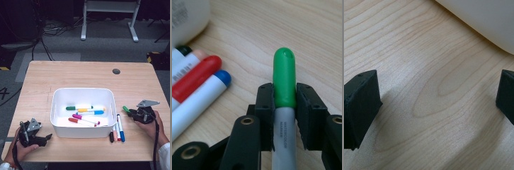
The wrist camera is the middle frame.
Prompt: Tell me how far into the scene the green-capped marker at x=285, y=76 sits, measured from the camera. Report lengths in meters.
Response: Estimated at 0.097 meters.

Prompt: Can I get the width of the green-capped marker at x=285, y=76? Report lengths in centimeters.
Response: 1.5 centimeters, roughly.

